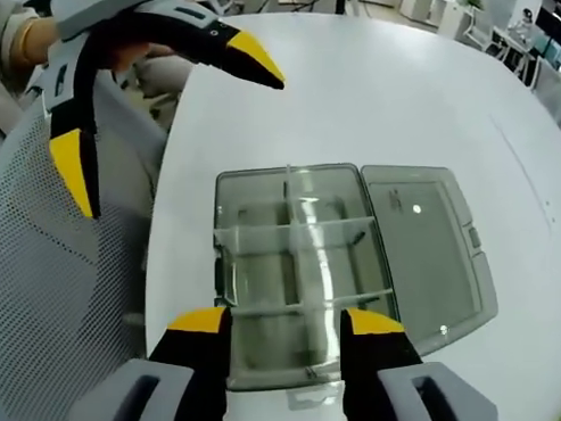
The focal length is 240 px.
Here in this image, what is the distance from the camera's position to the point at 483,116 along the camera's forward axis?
315mm

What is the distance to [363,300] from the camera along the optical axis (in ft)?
0.582

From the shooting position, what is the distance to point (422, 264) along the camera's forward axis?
16.9 cm

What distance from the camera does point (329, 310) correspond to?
0.180m

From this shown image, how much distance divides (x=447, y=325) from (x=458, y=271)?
0.051 m

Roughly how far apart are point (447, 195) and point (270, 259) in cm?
18.4

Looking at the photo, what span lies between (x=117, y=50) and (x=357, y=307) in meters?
0.279

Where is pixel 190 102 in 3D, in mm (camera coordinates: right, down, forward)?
(-131, -155, 307)

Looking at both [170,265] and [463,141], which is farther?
[463,141]

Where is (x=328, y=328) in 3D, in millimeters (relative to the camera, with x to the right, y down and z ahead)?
(38, 94, 173)

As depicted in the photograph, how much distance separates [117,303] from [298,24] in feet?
2.139

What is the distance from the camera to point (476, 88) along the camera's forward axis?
371mm

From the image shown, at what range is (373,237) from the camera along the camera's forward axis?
0.561 feet

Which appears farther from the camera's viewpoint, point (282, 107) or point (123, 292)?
point (282, 107)

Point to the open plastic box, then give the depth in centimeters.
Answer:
[220, 233], 15.9 centimeters

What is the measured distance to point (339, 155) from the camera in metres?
0.256

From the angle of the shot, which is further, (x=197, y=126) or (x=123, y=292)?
(x=197, y=126)

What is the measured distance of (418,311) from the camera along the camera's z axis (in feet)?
0.487
